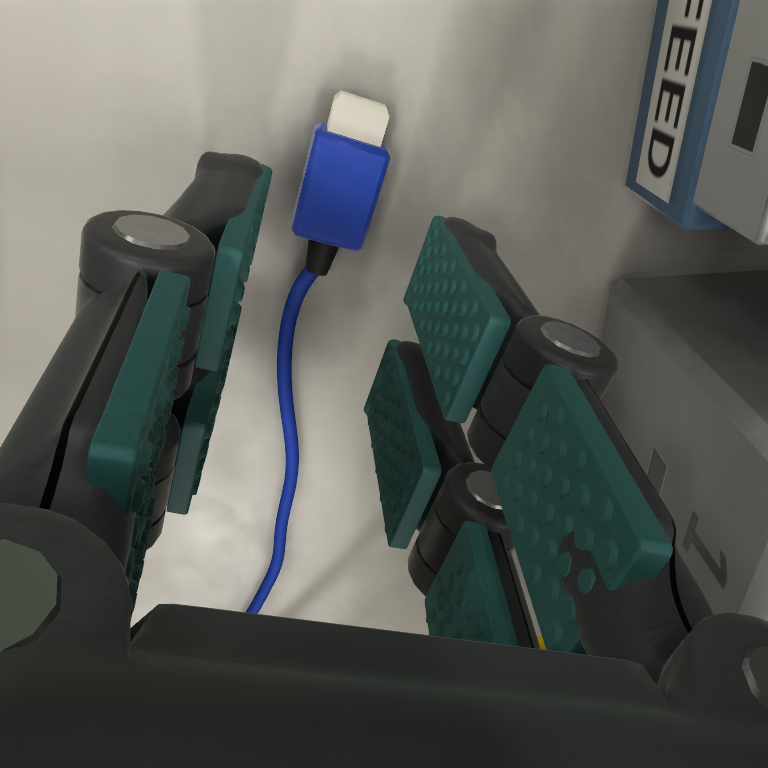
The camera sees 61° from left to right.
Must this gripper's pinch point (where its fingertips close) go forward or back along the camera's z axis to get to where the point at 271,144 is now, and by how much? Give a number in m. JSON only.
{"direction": "forward", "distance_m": 0.022}

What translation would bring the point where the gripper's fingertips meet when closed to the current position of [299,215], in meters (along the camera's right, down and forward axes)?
(-0.007, -0.030, 0.020)

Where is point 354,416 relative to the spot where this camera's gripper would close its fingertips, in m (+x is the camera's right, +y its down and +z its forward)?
(0.003, 0.018, 0.066)

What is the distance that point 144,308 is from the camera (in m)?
0.071

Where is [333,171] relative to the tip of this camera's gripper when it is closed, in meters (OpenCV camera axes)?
(0.001, -0.038, 0.015)

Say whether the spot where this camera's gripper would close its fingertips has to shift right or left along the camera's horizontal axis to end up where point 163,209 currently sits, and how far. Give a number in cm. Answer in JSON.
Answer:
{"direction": "left", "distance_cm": 4.1}

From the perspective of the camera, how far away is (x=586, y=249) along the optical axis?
0.565 ft

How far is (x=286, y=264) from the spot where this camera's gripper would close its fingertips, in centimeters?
4.6

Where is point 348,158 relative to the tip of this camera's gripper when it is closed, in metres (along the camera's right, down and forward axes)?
(0.004, -0.040, 0.014)

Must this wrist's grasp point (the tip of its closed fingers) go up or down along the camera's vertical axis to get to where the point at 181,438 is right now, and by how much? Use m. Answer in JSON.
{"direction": "down", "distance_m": 0.017}

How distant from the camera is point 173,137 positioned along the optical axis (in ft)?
0.485

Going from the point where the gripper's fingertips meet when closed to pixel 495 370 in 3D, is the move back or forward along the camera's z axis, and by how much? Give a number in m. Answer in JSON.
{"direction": "back", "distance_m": 0.027}

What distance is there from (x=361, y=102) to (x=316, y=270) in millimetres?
39

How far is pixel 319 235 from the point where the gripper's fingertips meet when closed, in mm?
34

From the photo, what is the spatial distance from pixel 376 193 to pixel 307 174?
0.016m

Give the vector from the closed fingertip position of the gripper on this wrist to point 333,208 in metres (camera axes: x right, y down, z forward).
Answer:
(0.000, -0.031, 0.020)

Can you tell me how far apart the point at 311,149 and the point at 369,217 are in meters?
0.020

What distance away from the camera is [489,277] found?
0.359 ft

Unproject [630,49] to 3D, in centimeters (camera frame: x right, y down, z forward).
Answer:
(5.5, -7.5, 14.7)

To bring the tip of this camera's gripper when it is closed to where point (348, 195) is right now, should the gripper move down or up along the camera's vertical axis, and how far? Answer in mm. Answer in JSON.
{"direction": "up", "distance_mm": 34}
